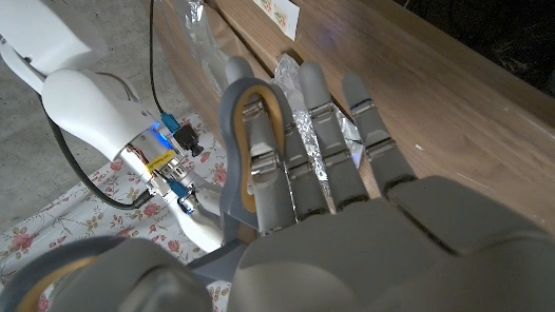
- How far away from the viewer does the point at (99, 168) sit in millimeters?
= 1074
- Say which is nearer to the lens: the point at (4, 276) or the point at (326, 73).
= point at (326, 73)
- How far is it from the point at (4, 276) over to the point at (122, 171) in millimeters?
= 458
